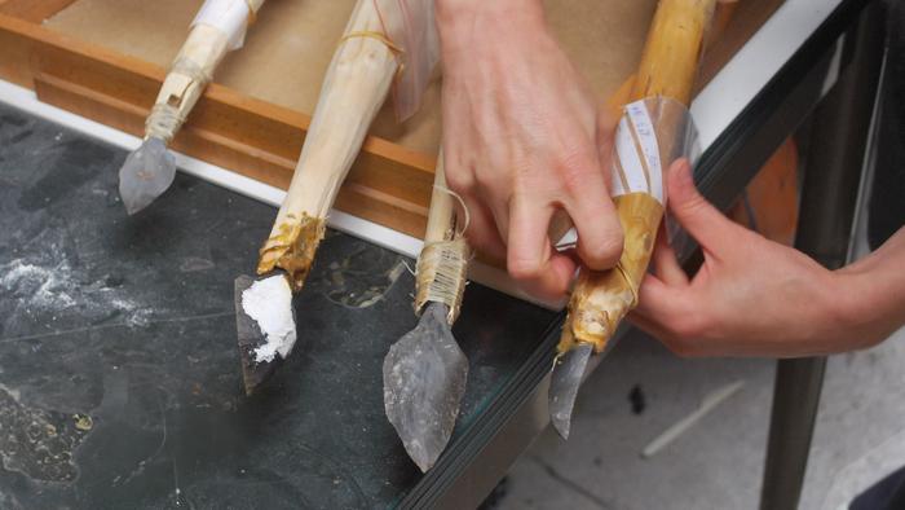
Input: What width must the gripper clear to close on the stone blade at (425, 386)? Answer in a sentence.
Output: A grasp on the stone blade at (425, 386) requires a jaw opening of about 0.039 m.
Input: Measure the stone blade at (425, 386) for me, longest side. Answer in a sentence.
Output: Judging from the image, the stone blade at (425, 386) is about 0.080 m long.
